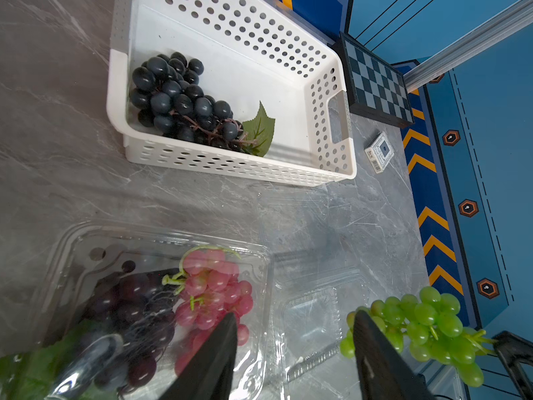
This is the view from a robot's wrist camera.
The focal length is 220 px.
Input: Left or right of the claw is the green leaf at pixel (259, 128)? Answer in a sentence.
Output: With respect to the fingers, the green leaf at pixel (259, 128) is located on the left.
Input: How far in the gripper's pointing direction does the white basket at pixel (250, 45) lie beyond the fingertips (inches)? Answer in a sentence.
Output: The fingertips would draw even with the white basket at pixel (250, 45) after a forward move of 13.3 inches.
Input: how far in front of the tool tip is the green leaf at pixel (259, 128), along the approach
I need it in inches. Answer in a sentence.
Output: Along the gripper's pointing direction, the green leaf at pixel (259, 128) lies ahead of the fingertips by 9.3 inches.
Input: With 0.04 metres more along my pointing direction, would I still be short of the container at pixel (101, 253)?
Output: Yes.
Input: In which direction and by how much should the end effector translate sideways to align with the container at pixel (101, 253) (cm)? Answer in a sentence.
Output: The side offset from the fingertips to the container at pixel (101, 253) works out to 13.0 centimetres to the left.
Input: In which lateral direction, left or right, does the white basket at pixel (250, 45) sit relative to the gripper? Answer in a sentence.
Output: From the hand's current position, the white basket at pixel (250, 45) is to the left.
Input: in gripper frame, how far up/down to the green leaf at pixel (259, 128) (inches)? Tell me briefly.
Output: Move the gripper 1.2 inches up.
